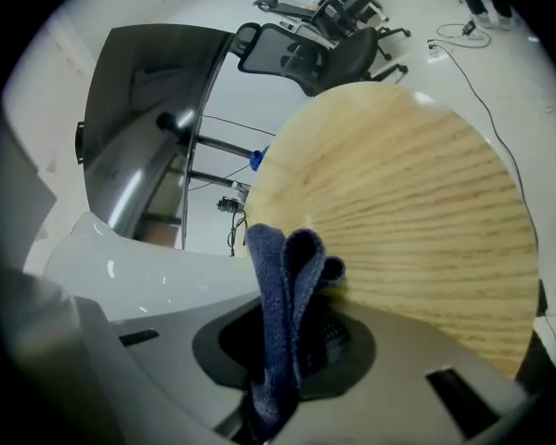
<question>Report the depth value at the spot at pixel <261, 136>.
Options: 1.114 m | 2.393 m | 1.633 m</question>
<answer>1.114 m</answer>
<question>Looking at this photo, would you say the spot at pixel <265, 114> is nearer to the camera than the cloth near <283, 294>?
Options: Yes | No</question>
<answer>No</answer>
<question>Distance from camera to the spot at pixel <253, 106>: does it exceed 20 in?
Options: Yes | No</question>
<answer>Yes</answer>
